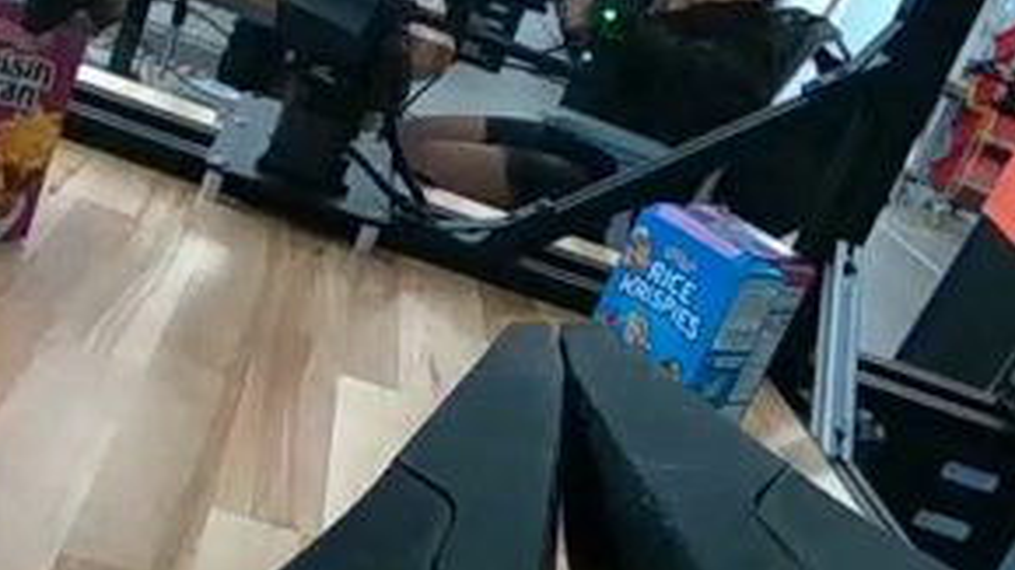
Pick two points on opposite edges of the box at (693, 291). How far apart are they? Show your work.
Real span ≈ 9.5 cm
Edge pixels: (625, 248), (776, 343)
Span in pixels = √((776 − 625)² + (343 − 248)²) = 178 px
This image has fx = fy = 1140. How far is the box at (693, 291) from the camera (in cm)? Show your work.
Depth = focal length × real span ÷ span in pixels = 1140 × 9.5 ÷ 178 = 60.8 cm
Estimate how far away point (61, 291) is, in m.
0.54
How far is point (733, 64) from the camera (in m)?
1.89
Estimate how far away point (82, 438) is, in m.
0.44
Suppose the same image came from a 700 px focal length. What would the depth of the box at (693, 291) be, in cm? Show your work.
Depth = focal length × real span ÷ span in pixels = 700 × 9.5 ÷ 178 = 37.4 cm
